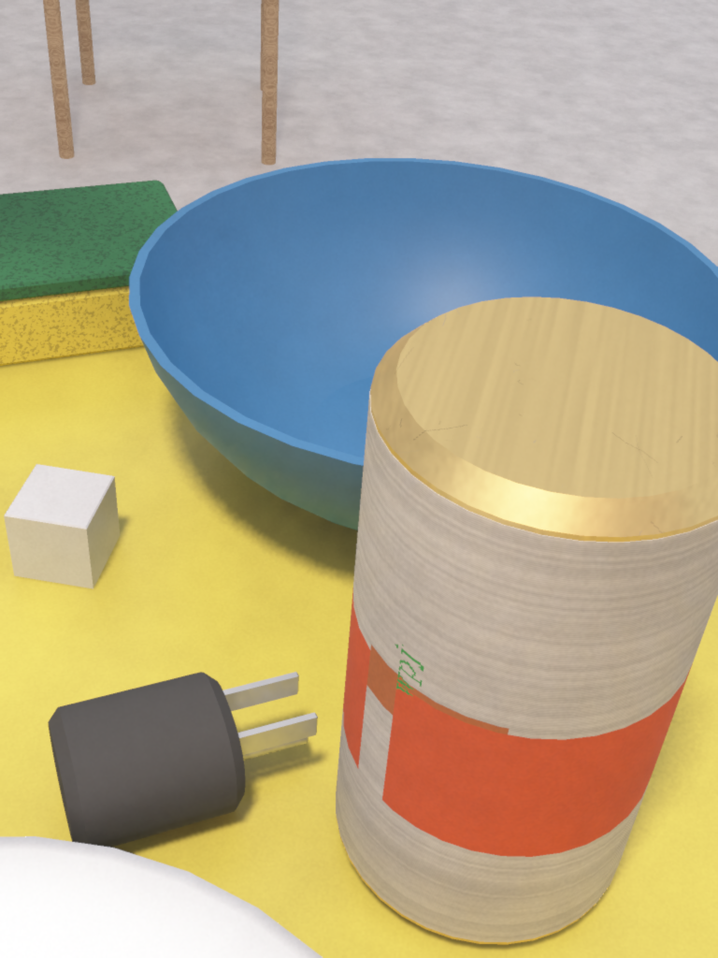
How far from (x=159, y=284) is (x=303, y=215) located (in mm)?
76

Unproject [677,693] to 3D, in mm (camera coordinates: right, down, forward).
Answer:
(58, 39, 207)

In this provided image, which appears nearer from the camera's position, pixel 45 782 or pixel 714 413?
pixel 714 413

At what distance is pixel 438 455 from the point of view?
0.571ft

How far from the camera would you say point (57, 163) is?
6.986 ft

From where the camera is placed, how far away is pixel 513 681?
18.7 cm

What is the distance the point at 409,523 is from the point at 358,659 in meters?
0.045

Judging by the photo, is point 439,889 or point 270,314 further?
point 270,314

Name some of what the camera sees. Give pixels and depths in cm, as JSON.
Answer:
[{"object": "block", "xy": [63, 526], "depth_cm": 30.2}, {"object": "plug", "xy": [163, 754], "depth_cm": 24.1}]

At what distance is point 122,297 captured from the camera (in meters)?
0.395

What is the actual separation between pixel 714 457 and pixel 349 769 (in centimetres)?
10.5

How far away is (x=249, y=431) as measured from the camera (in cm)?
28.0

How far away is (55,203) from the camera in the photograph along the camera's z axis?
42.6cm

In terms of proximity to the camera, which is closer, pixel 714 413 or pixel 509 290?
pixel 714 413

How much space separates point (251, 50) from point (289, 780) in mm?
2644

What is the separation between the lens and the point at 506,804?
0.207m

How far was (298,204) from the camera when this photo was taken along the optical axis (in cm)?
39.9

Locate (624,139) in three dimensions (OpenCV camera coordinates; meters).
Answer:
(0.558, -0.711, 2.395)
